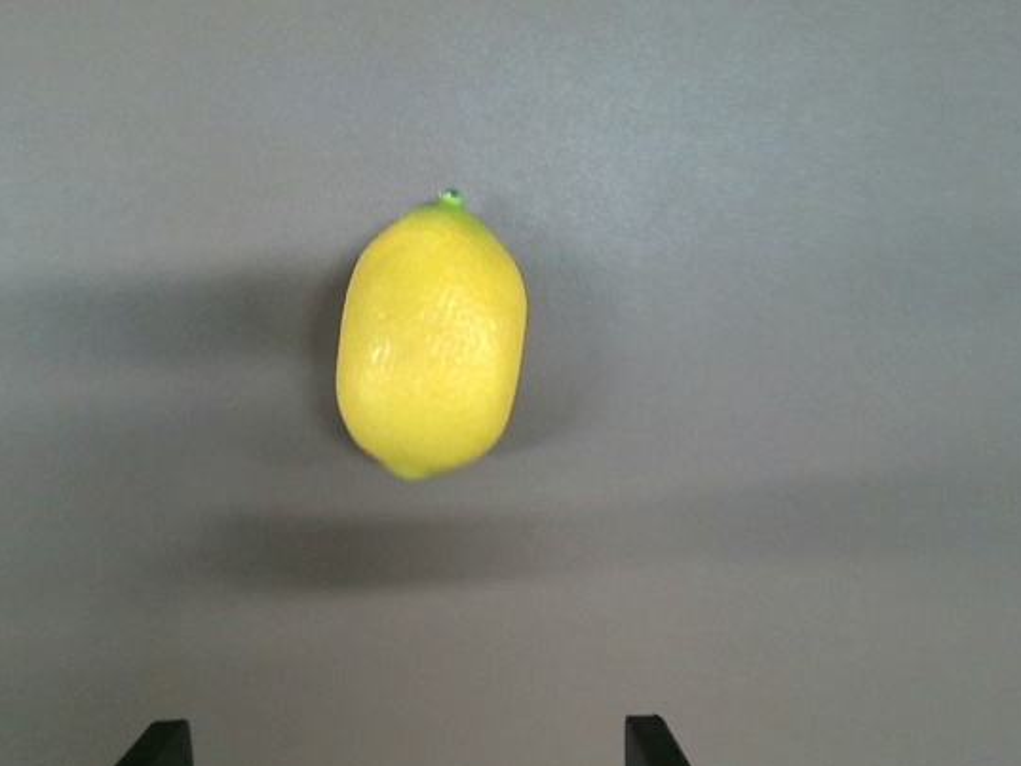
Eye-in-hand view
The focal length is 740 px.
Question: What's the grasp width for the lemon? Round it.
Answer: The width across the lemon works out to 6 centimetres.

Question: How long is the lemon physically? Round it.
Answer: Taking its longest dimension, the lemon measures about 10 centimetres.

